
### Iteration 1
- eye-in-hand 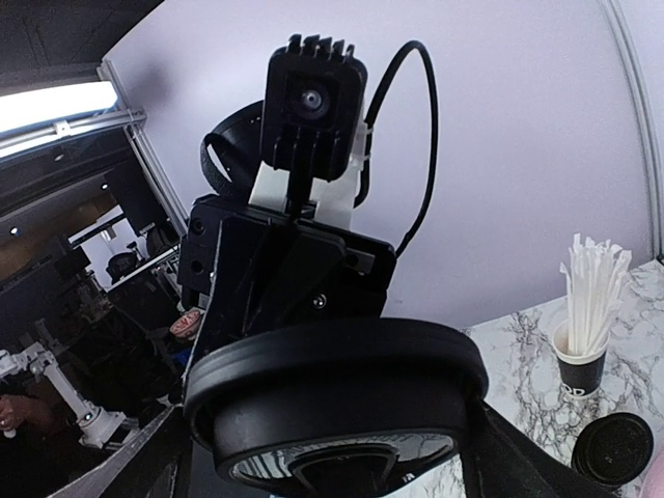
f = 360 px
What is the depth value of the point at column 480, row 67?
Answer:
It's roughly 549 millimetres from the lens.

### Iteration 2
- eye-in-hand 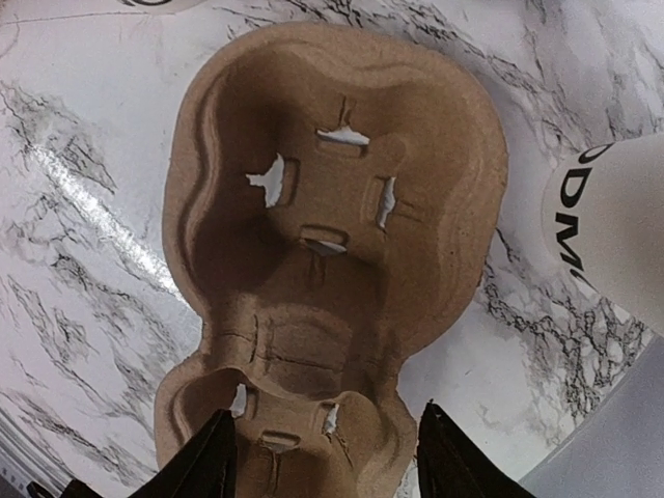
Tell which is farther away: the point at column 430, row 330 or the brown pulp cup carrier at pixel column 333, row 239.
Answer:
The brown pulp cup carrier at pixel column 333, row 239 is more distant.
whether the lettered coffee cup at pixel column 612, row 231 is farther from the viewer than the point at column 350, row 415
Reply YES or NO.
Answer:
NO.
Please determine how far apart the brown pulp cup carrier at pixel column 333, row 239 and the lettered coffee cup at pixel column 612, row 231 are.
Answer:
Approximately 109 millimetres.
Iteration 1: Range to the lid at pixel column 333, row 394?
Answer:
Looks like 65 millimetres.
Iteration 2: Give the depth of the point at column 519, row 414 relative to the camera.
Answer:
That's 170 millimetres.
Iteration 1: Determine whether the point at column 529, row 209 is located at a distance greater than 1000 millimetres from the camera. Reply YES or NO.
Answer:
NO.
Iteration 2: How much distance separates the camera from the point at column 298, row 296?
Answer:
Maybe 119 millimetres.
